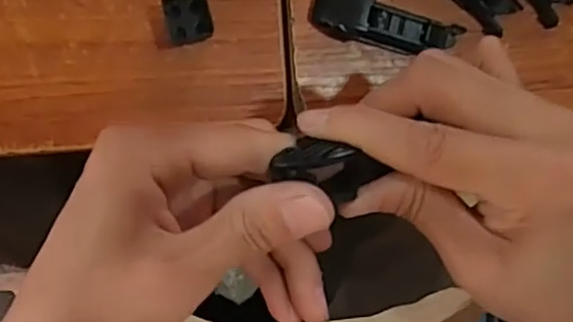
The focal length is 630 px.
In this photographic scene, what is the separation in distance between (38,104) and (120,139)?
119 millimetres

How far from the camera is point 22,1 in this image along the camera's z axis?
0.284m

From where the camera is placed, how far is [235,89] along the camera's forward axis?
0.302 meters

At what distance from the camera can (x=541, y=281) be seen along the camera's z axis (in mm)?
198

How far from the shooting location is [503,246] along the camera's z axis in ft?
0.650

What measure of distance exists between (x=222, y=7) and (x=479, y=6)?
0.122 meters

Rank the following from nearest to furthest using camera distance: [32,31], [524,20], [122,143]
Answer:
[122,143], [32,31], [524,20]

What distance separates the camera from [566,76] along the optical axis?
12.99 inches

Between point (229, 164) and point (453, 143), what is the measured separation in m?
0.069

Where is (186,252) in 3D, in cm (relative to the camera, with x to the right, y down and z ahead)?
(-2.9, 2.7, 18.0)

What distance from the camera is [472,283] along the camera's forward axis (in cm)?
20.7

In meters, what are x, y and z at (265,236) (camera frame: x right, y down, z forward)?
(-0.007, 0.023, 0.188)

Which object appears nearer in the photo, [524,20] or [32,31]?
[32,31]

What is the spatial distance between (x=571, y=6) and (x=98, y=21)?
0.761 ft

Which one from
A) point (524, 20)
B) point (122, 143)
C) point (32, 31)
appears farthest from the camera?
point (524, 20)

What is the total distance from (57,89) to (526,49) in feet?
0.755

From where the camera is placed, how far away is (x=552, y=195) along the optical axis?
18.5 centimetres

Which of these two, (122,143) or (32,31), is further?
(32,31)

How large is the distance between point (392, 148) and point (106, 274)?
9.4 cm

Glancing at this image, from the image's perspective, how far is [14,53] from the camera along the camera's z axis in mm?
283

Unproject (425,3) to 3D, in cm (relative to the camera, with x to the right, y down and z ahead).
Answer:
(6.6, -7.5, 31.5)

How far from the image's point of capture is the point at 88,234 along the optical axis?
186 millimetres
